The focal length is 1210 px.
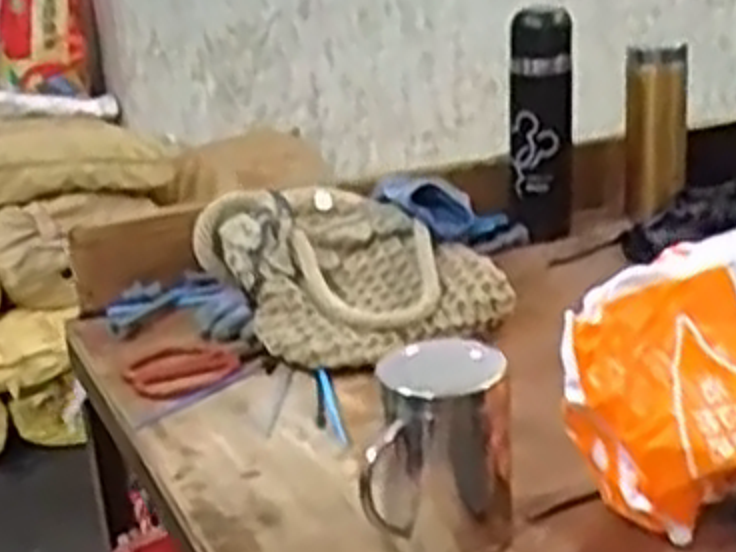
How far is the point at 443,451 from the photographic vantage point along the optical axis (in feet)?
2.376

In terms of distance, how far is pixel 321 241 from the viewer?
1.080m

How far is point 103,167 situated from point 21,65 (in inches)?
16.90

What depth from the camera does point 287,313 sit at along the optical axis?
1.008 m

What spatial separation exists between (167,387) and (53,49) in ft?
5.502

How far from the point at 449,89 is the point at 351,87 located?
24.3cm

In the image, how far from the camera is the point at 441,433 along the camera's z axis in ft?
2.352

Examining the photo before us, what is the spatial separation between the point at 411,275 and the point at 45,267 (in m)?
1.324

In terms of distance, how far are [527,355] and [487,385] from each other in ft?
1.100

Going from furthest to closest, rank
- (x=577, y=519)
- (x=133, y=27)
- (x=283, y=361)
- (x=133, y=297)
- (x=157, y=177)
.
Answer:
(x=133, y=27) → (x=157, y=177) → (x=133, y=297) → (x=283, y=361) → (x=577, y=519)

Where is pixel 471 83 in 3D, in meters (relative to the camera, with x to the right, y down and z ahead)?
(0.235, -0.442, 2.828)

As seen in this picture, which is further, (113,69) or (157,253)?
(113,69)

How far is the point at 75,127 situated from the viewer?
2396 millimetres

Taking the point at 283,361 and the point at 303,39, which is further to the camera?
the point at 303,39

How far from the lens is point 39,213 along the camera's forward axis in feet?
7.228

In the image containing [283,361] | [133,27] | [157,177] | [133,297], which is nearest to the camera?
[283,361]

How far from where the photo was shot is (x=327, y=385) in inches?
37.54

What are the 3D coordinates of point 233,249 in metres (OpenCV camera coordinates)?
(-0.116, -0.023, 1.038)

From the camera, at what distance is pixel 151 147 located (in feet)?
8.165

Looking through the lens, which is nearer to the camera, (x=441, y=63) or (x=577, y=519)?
(x=577, y=519)

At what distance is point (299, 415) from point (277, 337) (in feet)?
0.299

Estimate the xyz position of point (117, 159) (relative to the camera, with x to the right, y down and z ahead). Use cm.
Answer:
(-47.1, -21.9, 227.7)

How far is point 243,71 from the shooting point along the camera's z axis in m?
2.584
